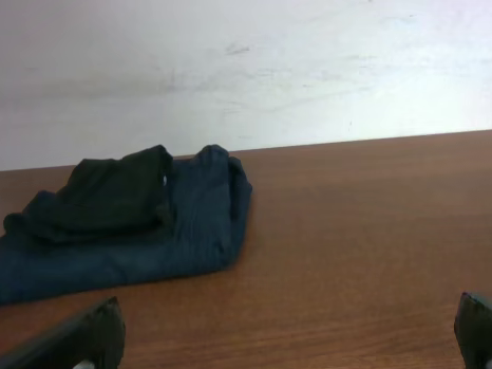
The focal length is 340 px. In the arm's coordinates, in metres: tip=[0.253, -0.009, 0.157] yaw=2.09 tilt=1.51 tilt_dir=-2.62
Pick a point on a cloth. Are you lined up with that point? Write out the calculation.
Cloth: pixel (18, 271)
Where the gripper would land, going straight down: below the image
Gap right in the image ≈ -0.268 m
Gap up in the image ≈ 0.174 m
Image right, in the arm's axes = (cos(yaw), sin(yaw)) = (cos(2.09), sin(2.09)) = (-0.496, 0.868)
Image up, in the arm's axes = (-sin(yaw), cos(yaw)) = (-0.868, -0.496)
Move = gap right * image right + gap up * image up = -0.268 * (-0.496, 0.868) + 0.174 * (-0.868, -0.496) = (-0.018, -0.319) m
Goal = tip + move = (0.253, -0.009) + (-0.018, -0.319) = (0.235, -0.328) m
Distance to move = sqrt((-0.018)^2 + (-0.319)^2) = 0.320 m
Lined up (within 0.02 m)? 0.320 >= 0.02, so no
